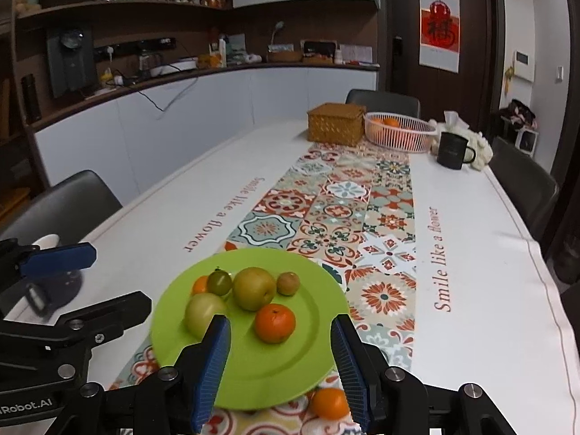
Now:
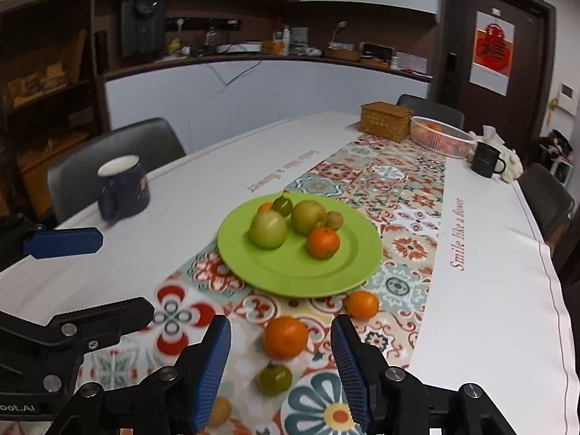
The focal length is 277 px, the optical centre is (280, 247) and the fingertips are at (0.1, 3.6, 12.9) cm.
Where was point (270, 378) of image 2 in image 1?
out of view
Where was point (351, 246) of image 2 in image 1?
[311, 316]
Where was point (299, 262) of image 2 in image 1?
[250, 351]
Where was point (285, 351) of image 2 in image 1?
out of view
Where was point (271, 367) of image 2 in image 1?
out of view
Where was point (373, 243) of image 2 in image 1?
[338, 309]
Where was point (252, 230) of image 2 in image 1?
[187, 323]
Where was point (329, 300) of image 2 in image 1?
[290, 401]
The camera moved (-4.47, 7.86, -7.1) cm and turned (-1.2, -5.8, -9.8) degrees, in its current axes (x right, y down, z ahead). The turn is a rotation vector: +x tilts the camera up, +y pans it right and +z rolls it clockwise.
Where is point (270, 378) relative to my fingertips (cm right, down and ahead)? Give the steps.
Match in image 1: out of view, so can't triangulate
Depth by eye ≈ 20.9 cm
Right of the camera ≈ -0.9 cm
Down from the camera ≈ 10.8 cm
From the fingertips = (right, down, depth) − fingertips = (-0.9, 10.8, 20.9) − (0.1, 3.6, 12.9) = (-1.0, 7.2, 8.0) cm
Between the fingers? no
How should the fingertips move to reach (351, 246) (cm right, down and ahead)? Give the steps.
Match in image 1: (311, 316)
Lens distortion: small
With the camera's turn undone = (311, 316) rotated by (1.2, 5.8, 9.8) degrees = (328, 318)
Disparity in y = 318 − 246 = 72 px
Pixels from centre = 318 − 247 = 71 px
Depth = (focal length × move down − pixels from centre × move ahead) / disparity = (277 × 7.86 − 71 × (-7.1)) / 72 = (2177.22 − (-504.1)) / 72 = 2681.32 / 72 = 37.2 cm
Right of the camera ≈ 9.7 cm
Down from the camera ≈ -0.1 cm
From the fingertips = (right, down, depth) − fingertips = (9.7, -0.1, 37.2) − (0.1, 3.6, 12.9) = (9.6, -3.7, 24.3) cm
Between the fingers? no
